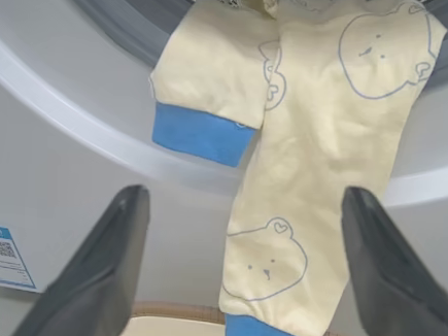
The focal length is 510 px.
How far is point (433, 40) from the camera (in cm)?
30.1
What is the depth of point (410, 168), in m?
0.35
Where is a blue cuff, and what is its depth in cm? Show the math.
Pixel: (192, 132)
Opposite edges: (154, 121), (246, 147)
Size in pixels = √((246 - 154)² + (147 - 121)²) = 96 px
Physical size ≈ 6.0 cm
Distance from the camera = focal length × physical size / size in pixels = 510 × 6.0 / 96 = 31.9 cm
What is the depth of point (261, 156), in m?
0.33
